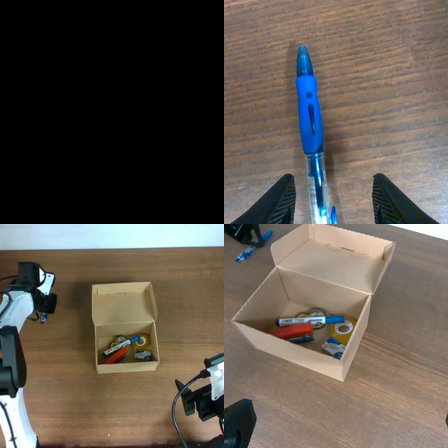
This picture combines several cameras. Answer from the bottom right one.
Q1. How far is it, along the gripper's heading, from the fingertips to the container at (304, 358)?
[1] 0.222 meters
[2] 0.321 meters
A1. [1] 0.222 meters

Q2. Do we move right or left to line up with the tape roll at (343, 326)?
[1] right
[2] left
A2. [2] left

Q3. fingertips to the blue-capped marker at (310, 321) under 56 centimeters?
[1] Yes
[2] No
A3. [1] Yes

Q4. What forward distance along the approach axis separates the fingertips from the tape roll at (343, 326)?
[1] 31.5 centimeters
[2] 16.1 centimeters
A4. [1] 31.5 centimeters

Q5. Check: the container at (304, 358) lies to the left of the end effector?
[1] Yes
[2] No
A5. [1] Yes

